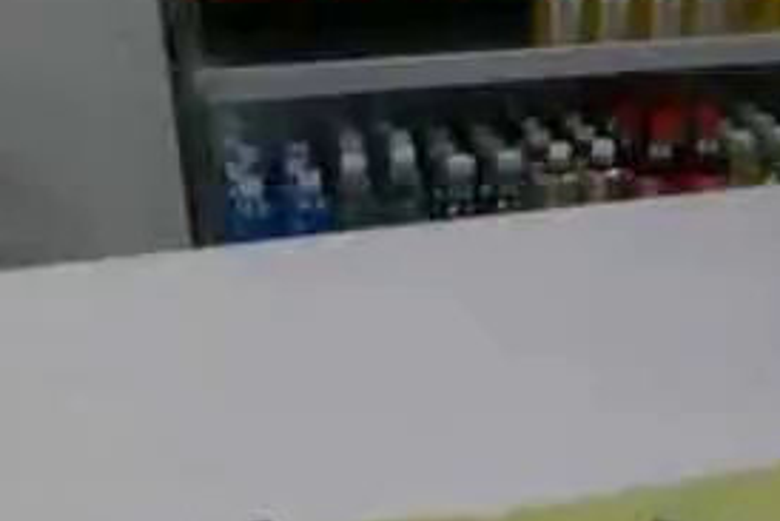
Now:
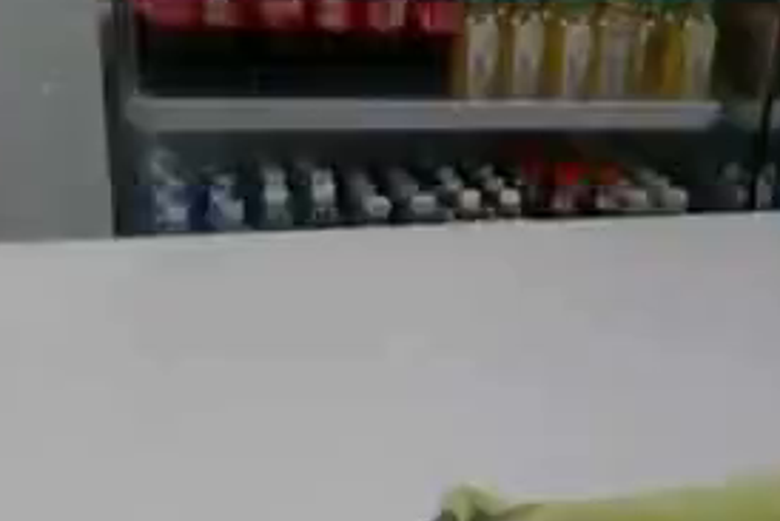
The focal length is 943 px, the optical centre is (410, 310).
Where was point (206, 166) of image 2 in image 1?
[279, 134]
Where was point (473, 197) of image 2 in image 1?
[563, 150]
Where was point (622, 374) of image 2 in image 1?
out of view
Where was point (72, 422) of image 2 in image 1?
[135, 499]
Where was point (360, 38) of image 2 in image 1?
out of view
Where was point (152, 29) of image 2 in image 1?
out of view
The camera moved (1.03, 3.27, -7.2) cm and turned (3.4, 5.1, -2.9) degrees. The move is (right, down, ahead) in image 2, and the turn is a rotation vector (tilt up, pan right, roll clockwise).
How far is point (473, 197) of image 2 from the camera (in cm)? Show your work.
Same point in image 1: (563, 150)
Lens distortion: small
Without the rotation = (563, 150) rotated by (-3.4, -5.1, 2.9) degrees = (483, 214)
Shift in y = 214 - 197 = 17 px
Pixels from centre = 214 - 310 = -96 px
Depth = (focal length · move down - pixels from centre · move ahead) / shift = (943 · 3.27 - (-96) · (-7.2)) / 17 = (3083.61 - 691.2) / 17 = 2392.41 / 17 = 140.7 cm
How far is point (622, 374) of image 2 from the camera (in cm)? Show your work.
Same point in image 1: out of view, so can't triangulate
Depth by eye ≈ 45.1 cm
